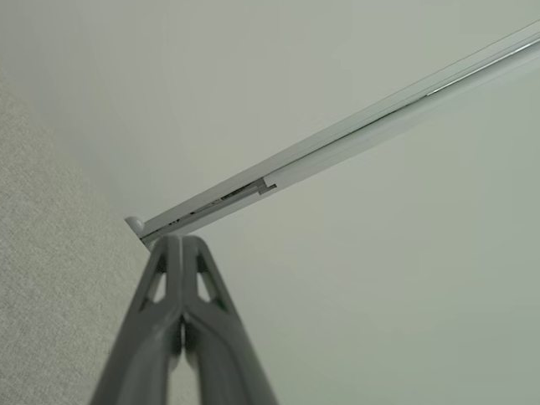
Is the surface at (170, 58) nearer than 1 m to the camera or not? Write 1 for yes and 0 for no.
1
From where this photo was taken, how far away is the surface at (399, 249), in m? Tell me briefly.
From the viewpoint of this photo, the surface at (399, 249) is 0.888 m away.
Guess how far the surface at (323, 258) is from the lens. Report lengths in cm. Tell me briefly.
Relative to the camera, the surface at (323, 258) sits at a depth of 88.0 cm.
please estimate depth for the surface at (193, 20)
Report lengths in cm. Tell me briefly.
The surface at (193, 20) has a depth from the camera of 60.8 cm.
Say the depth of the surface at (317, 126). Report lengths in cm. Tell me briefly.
The surface at (317, 126) sits 73.5 cm from the camera.
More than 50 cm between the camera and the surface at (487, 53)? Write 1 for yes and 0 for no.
1
